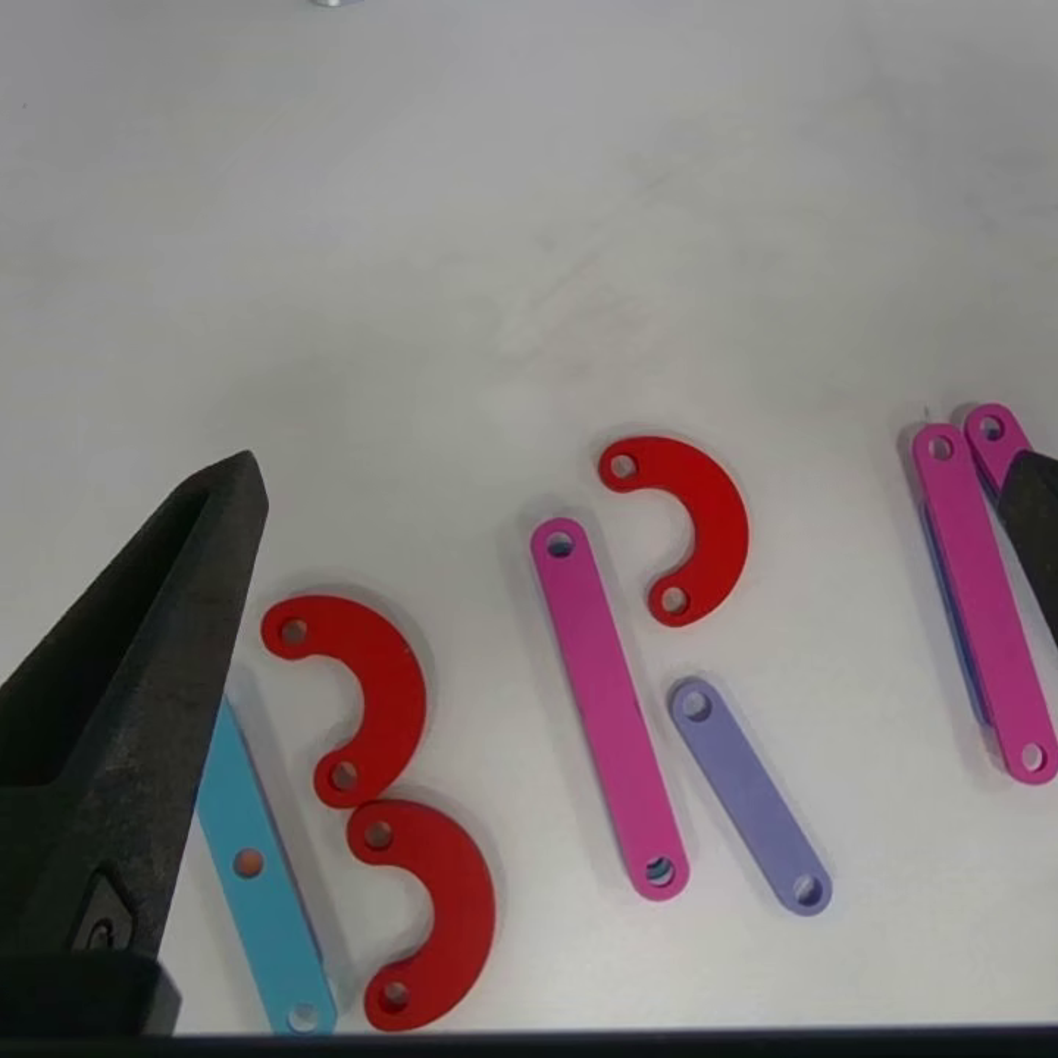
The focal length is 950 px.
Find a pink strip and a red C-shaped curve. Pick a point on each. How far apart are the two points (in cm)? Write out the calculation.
Pink strip: at (559, 541), depth ≈ 33.2 cm
Red C-shaped curve: at (324, 626), depth ≈ 31.7 cm
Gap across the image ≈ 8.3 cm
Depth gap = 33.2 - 31.7 = 1.5 cm
Distance = sqrt(gap across the image^2 + depth gap^2) = sqrt(8.3^2 + 1.5^2) = 8.4 cm
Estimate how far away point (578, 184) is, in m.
0.359
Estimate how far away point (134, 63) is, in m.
0.355
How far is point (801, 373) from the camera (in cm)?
35.3
